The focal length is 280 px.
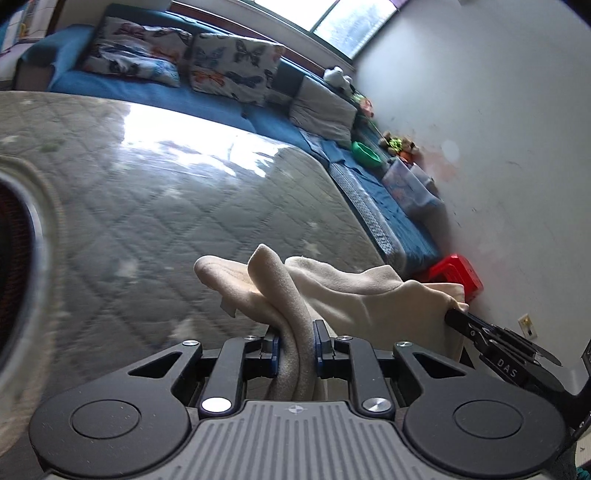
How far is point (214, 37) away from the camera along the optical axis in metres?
1.268

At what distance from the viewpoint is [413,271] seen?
161.2 cm

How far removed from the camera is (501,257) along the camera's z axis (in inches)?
61.33

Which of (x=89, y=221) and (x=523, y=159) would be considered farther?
(x=523, y=159)

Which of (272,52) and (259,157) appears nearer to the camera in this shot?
(259,157)

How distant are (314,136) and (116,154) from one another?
1847mm

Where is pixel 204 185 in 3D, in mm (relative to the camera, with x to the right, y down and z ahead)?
(-122, -98, 337)

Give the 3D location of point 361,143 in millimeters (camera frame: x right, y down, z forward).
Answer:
(575, -1055, 2259)

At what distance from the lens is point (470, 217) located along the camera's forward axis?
1.752 metres

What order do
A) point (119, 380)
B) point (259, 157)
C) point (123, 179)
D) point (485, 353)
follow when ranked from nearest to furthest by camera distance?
1. point (119, 380)
2. point (485, 353)
3. point (123, 179)
4. point (259, 157)

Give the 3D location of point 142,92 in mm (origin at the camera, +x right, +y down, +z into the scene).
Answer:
(-765, -827, 1004)

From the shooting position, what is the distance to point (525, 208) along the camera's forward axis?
1410mm

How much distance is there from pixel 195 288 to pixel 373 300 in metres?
0.159

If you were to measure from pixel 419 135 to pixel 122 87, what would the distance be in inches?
89.02

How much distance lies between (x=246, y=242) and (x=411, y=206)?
6.005ft

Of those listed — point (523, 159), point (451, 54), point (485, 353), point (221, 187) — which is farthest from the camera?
point (451, 54)

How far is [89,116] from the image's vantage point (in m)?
0.279

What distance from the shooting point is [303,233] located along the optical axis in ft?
1.303

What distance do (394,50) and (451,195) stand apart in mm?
1798

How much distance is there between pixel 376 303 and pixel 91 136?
0.400 metres

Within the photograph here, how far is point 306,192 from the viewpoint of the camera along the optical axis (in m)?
0.488

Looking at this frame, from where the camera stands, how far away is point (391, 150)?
6.946 ft

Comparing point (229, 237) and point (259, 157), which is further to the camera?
point (259, 157)
